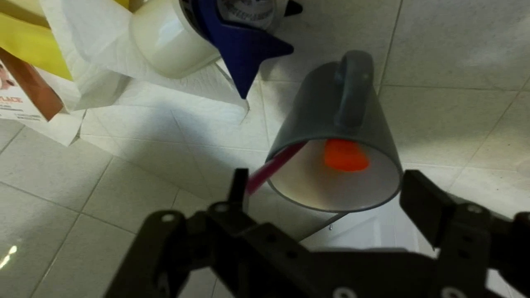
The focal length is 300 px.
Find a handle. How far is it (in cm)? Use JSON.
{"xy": [354, 73], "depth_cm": 16.6}
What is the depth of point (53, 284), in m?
0.35
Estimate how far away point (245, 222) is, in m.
0.11
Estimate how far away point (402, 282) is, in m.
0.08
